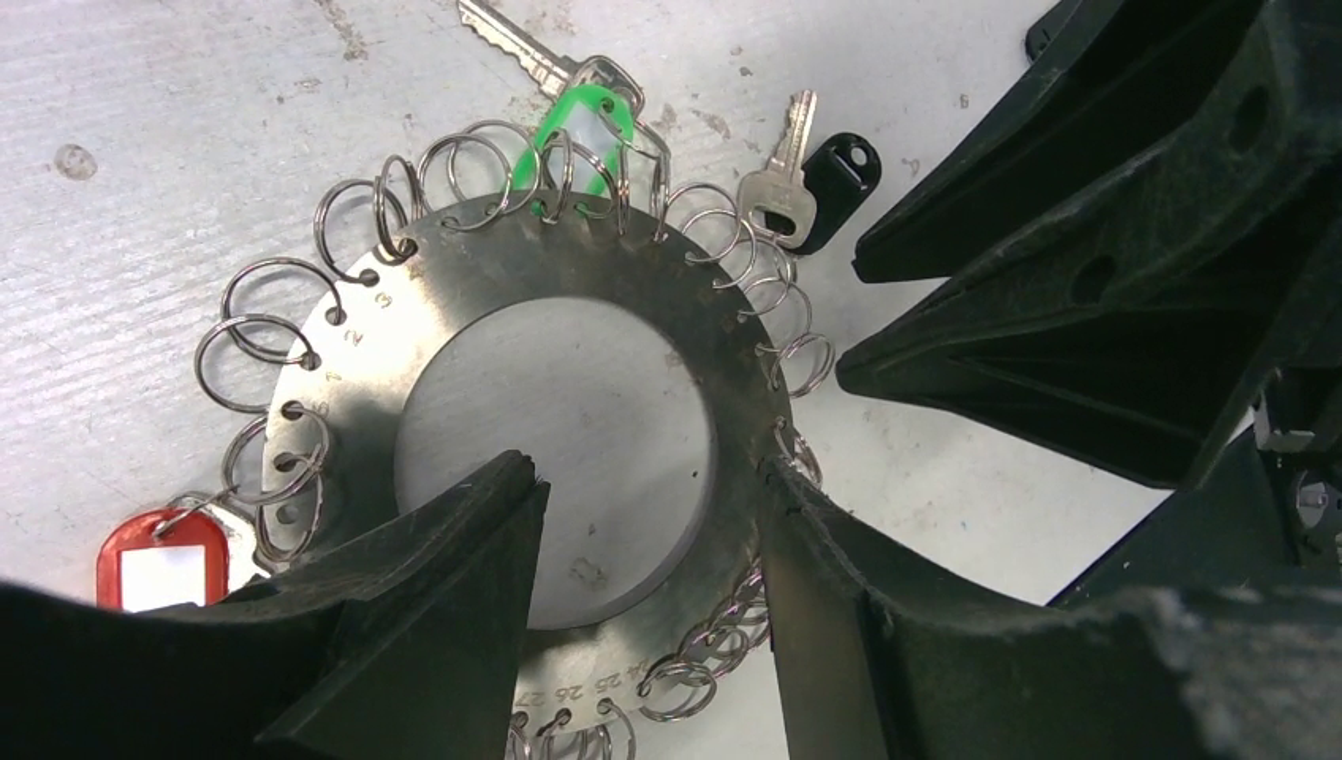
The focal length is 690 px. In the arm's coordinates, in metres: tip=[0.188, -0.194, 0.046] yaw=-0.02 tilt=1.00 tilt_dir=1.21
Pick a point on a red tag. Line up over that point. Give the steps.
Red tag: at (165, 570)
Spot straight below the gripper: (582, 455)
Gap right in the image: about -0.092 m
Gap up in the image: about -0.023 m
Image right, in the arm's axes = (cos(yaw), sin(yaw)) = (cos(-0.02), sin(-0.02)) = (1.000, -0.020)
Image up, in the arm's axes = (-sin(yaw), cos(yaw)) = (0.020, 1.000)
Move = gap right * image right + gap up * image up = -0.092 * (1.000, -0.020) + (-0.023) * (0.020, 1.000) = (-0.092, -0.021) m
Target = tip + move = (0.188, -0.194) + (-0.092, -0.021) = (0.096, -0.215) m
Distance to move = sqrt((-0.092)^2 + (-0.021)^2) = 0.094 m
Lined up before the move (within 0.02 m)? 0.094 >= 0.02, so no
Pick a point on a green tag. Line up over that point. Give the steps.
Green tag: at (575, 117)
Spot straight below the gripper: (582, 455)
Gap right in the image: about -0.004 m
Gap up in the image: about 0.089 m
Image right, in the arm's axes = (cos(yaw), sin(yaw)) = (cos(-0.02), sin(-0.02)) = (1.000, -0.020)
Image up, in the arm's axes = (-sin(yaw), cos(yaw)) = (0.020, 1.000)
Move = gap right * image right + gap up * image up = -0.004 * (1.000, -0.020) + 0.089 * (0.020, 1.000) = (-0.002, 0.089) m
Target = tip + move = (0.188, -0.194) + (-0.002, 0.089) = (0.186, -0.105) m
Distance to move = sqrt((-0.002)^2 + 0.089^2) = 0.089 m
Lined up before the move (within 0.02 m)? 0.089 >= 0.02, so no
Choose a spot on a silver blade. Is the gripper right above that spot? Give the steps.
Silver blade: at (546, 67)
Spot straight below the gripper: (582, 455)
Gap right in the image: about -0.012 m
Gap up in the image: about 0.101 m
Image right, in the arm's axes = (cos(yaw), sin(yaw)) = (cos(-0.02), sin(-0.02)) = (1.000, -0.020)
Image up, in the arm's axes = (-sin(yaw), cos(yaw)) = (0.020, 1.000)
Move = gap right * image right + gap up * image up = -0.012 * (1.000, -0.020) + 0.101 * (0.020, 1.000) = (-0.010, 0.101) m
Target = tip + move = (0.188, -0.194) + (-0.010, 0.101) = (0.178, -0.093) m
Distance to move = sqrt((-0.010)^2 + 0.101^2) = 0.101 m
Lined up (within 0.02 m)? 0.101 >= 0.02, so no
